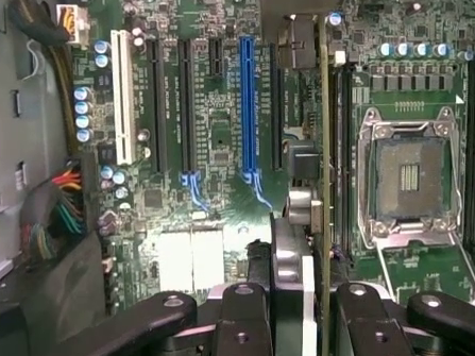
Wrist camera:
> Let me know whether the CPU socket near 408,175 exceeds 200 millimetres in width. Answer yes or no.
No.
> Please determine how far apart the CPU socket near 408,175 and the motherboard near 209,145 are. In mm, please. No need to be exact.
144 millimetres.
